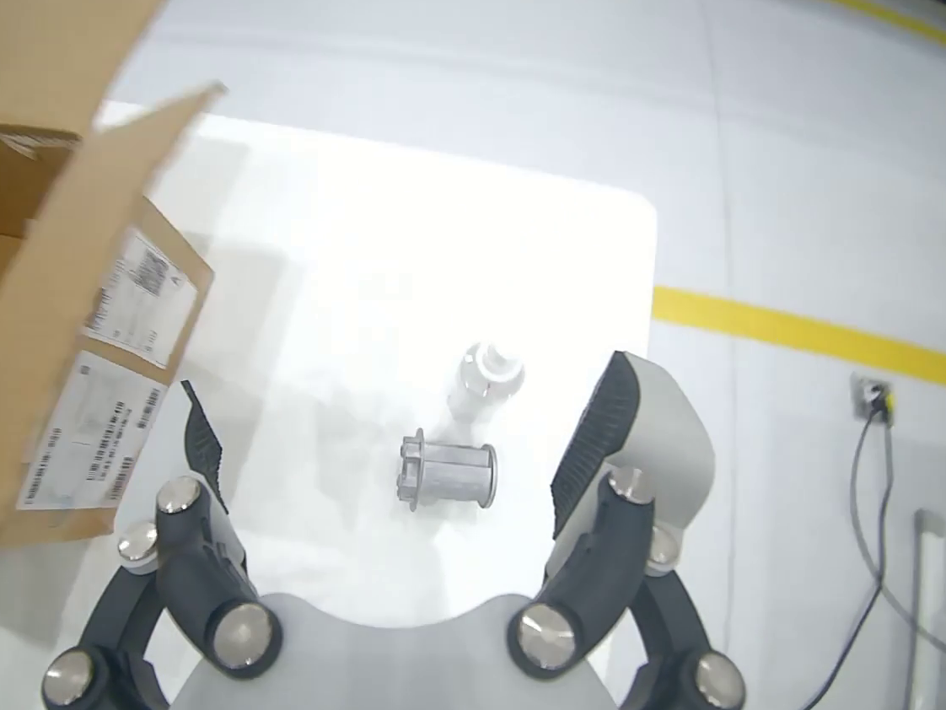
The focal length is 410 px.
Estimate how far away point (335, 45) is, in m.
1.340
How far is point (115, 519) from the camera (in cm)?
31.4
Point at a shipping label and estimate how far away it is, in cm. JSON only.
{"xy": [110, 402], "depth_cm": 29.1}
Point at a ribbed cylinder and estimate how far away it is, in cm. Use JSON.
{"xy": [445, 474], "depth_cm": 27.6}
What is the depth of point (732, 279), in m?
1.050
